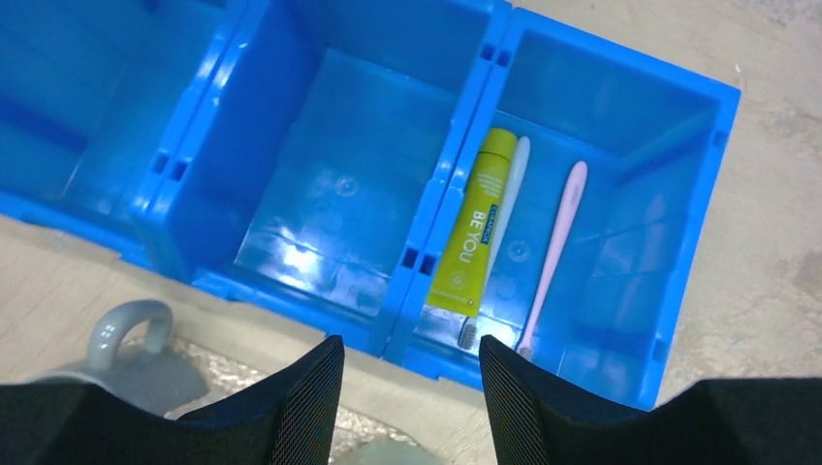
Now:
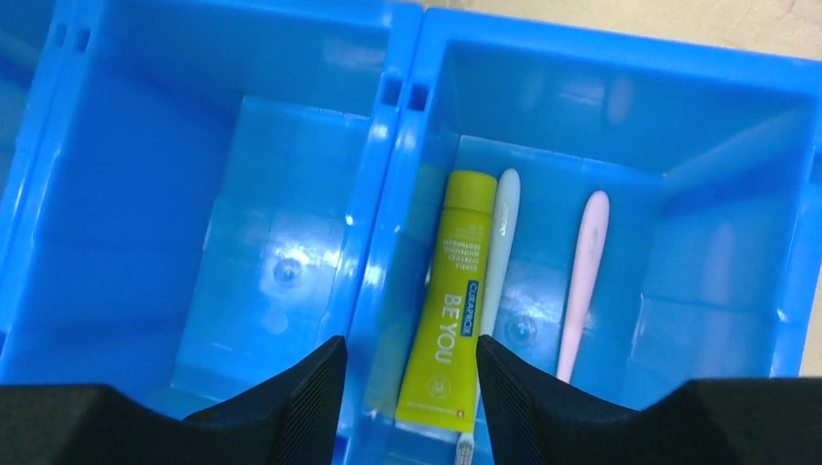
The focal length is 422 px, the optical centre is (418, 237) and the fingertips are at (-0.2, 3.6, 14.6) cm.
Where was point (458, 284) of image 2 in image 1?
[484, 205]
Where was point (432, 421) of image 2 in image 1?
[450, 307]
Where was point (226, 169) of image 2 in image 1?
[305, 101]
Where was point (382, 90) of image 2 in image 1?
[481, 51]
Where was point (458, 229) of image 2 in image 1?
[490, 166]
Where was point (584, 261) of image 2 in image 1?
[567, 205]
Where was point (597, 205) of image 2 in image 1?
[579, 170]
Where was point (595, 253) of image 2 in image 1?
[575, 201]
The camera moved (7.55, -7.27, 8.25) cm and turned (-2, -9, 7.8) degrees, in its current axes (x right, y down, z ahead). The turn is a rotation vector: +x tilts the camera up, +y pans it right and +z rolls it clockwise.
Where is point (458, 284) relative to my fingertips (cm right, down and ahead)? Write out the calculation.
Same point in image 1: (484, 205)
Lens distortion: small
Without the rotation = (484, 205) rotated by (2, 9, -7.8) degrees = (548, 175)
Shift in y = 175 - 284 = -109 px
Pixels from centre = 175 - 237 = -62 px
Depth = (focal length * move down - pixels from centre * move ahead) / shift = (422 * (-7.27) - (-62) * 8.25) / (-109) = (-3067.94 - (-511.5)) / (-109) = -2556.44 / (-109) = 23.5 cm
Right of the camera = (x - centre x) * depth / focal length = (458 - 418) * 23.5 / 422 = 2.2 cm
Down from the camera = (y - centre y) * depth / focal length = (284 - 237) * 23.5 / 422 = 2.6 cm
From the fingertips = (right, down, depth) - fingertips = (2.2, 2.6, 23.5) - (-0.2, 3.6, 14.6) = (2.4, -1.0, 8.9) cm
Between the fingers? no
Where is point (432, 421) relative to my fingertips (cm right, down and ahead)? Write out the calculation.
Same point in image 1: (450, 307)
Lens distortion: small
Without the rotation = (450, 307) rotated by (2, 9, -7.8) degrees = (526, 284)
Shift in y = 284 - 421 = -137 px
Pixels from centre = 284 - 237 = 47 px
Depth = (focal length * move down - pixels from centre * move ahead) / shift = (422 * (-7.27) - 47 * 8.25) / (-137) = (-3067.94 - 387.75) / (-137) = -3455.69 / (-137) = 25.2 cm
Right of the camera = (x - centre x) * depth / focal length = (432 - 418) * 25.2 / 422 = 0.8 cm
Down from the camera = (y - centre y) * depth / focal length = (421 - 237) * 25.2 / 422 = 11.0 cm
From the fingertips = (right, down, depth) - fingertips = (0.8, 11.0, 25.2) - (-0.2, 3.6, 14.6) = (1.0, 7.4, 10.6) cm
Between the fingers? no
